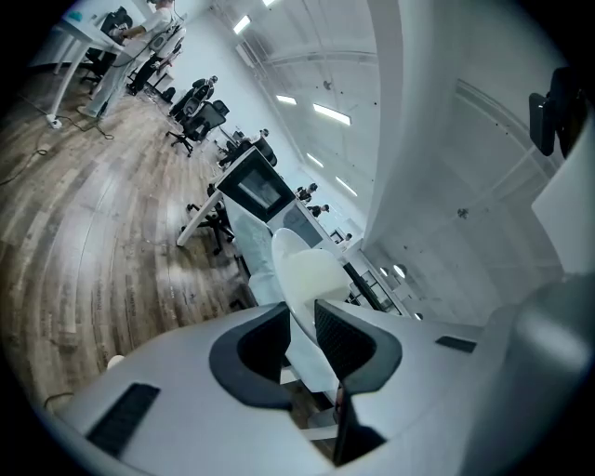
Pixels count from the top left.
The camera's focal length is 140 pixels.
Prompt: How far is point (267, 256) from where the picture was taken? In millimeters, please.
Response: 575 mm.

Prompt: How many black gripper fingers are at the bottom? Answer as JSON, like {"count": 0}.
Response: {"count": 2}

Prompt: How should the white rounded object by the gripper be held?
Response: Close the fingers gently around its edge and keep it steady while lifting.

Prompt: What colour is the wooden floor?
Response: Greyish brown

Prompt: Tell me the distance between the camera and the spot at (257, 191). In millimeters, please.
Response: 649 mm.

Prompt: checking depth order, point (215, 280) or point (249, 251) nearer the camera?
Response: Point (249, 251).

